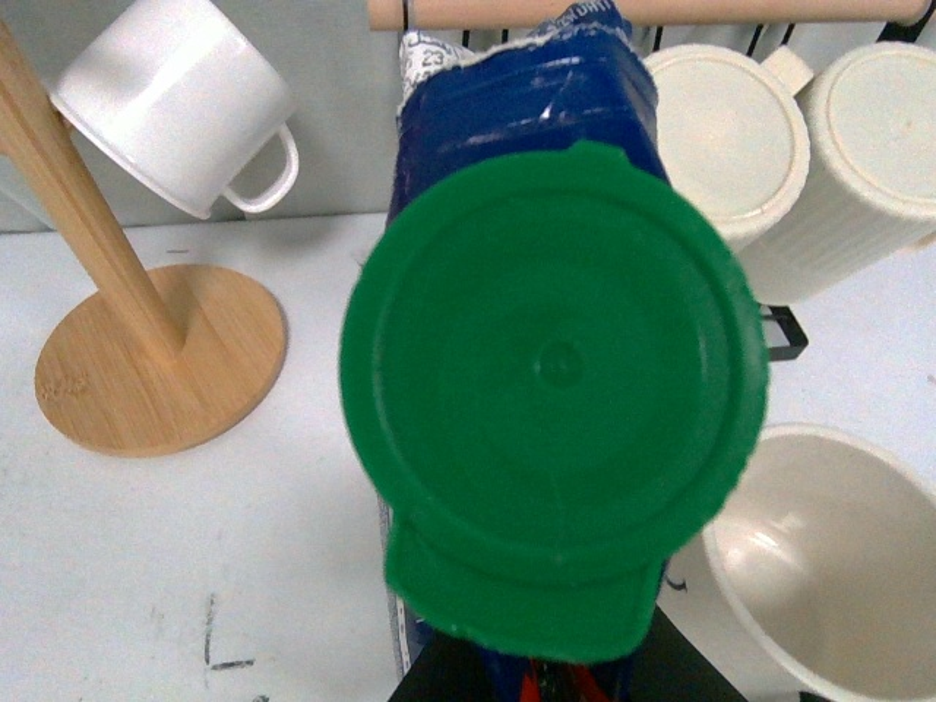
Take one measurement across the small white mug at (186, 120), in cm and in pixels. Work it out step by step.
Physical size ≈ 6.5 cm
Edges: (132, 175), (256, 51)
Size in pixels = sqrt((256 - 132)^2 + (175 - 51)^2) = 175 px
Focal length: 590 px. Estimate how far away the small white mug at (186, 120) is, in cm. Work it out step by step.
Depth = focal length * physical size / size in pixels = 590 * 6.5 / 175 = 21.9 cm
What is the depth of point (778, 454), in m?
0.223
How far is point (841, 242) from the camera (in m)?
0.221
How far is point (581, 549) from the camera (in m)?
0.052
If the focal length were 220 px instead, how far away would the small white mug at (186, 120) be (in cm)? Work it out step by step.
Depth = focal length * physical size / size in pixels = 220 * 6.5 / 175 = 8.2 cm
